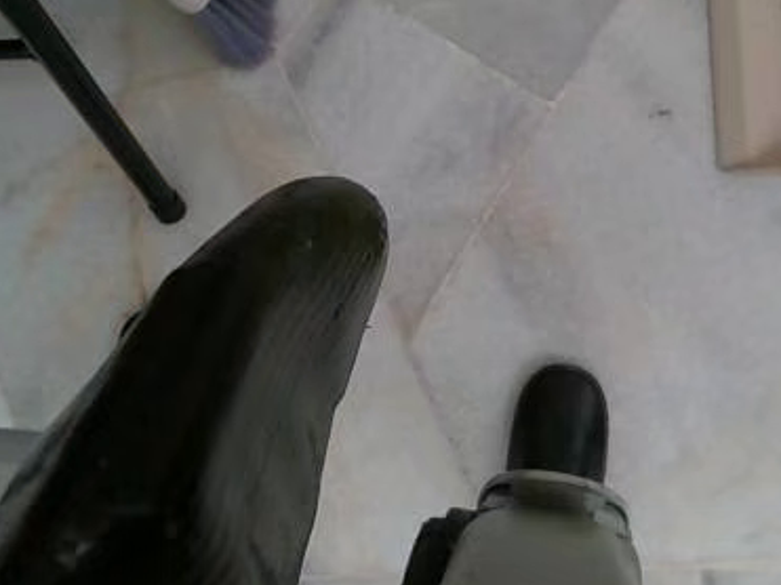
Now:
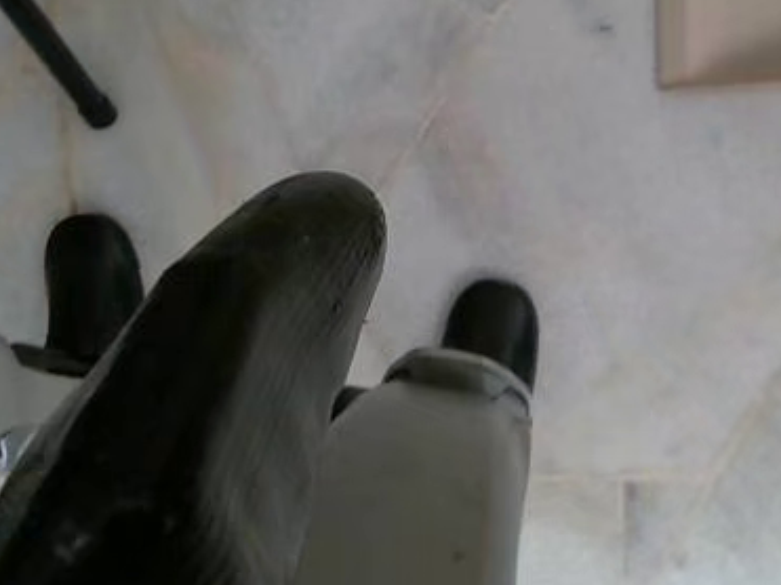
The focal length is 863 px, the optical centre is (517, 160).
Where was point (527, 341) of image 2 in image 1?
[597, 428]
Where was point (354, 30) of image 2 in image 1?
[416, 120]
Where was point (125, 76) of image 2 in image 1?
[194, 171]
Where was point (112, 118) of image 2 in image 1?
[181, 213]
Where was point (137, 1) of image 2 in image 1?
[205, 98]
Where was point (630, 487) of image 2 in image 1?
[708, 576]
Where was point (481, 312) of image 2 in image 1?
[549, 398]
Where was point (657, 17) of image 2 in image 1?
[715, 99]
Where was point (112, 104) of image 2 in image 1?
[181, 199]
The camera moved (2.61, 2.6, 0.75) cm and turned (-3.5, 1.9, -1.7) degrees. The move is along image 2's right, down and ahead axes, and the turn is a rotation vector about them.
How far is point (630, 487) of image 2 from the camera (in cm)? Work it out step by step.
Match in image 1: (708, 576)
Lens distortion: small
Corrected for the turn = (708, 576) rotated by (3.5, -1.9, 1.7) degrees = (662, 515)
Shift in x = 662 - 630 = 32 px
Pixels from centre = 662 - 517 = 145 px
Depth = (focal length * move right - pixels from centre * move ahead) / shift = (863 * 2.61 - 145 * 0.75) / 32 = (2252.43 - 108.75) / 32 = 2143.68 / 32 = 67.0 cm
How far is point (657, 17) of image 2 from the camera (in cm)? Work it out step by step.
Match in image 1: (715, 99)
Lens distortion: small
Corrected for the turn = (715, 99) rotated by (3.5, -1.9, 1.7) degrees = (689, 52)
Shift in y = 52 - 17 = 35 px
Pixels from centre = 52 - 160 = -108 px
Depth = (focal length * move down - pixels from centre * move ahead) / shift = (863 * 2.6 - (-108) * 0.75) / 35 = (2243.8 - (-81)) / 35 = 2324.8 / 35 = 66.4 cm
